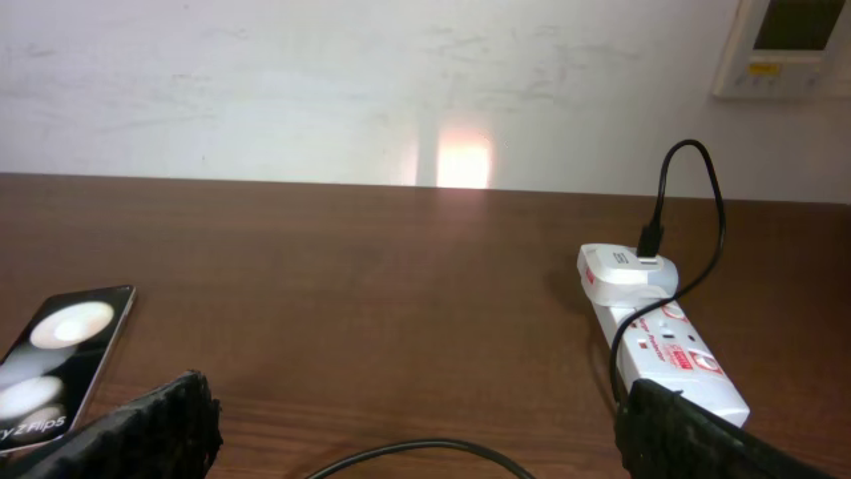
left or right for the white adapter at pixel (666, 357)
Right.
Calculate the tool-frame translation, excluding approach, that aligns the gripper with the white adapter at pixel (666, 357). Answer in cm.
Right 17.3 cm, then down 13.2 cm.
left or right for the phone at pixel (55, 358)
Left.
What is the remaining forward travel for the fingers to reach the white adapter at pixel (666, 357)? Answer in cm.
~17.1 cm.
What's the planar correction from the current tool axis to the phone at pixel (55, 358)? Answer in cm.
Left 27.7 cm, then down 14.5 cm.
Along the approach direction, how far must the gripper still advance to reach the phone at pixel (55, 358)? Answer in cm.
~18.1 cm.
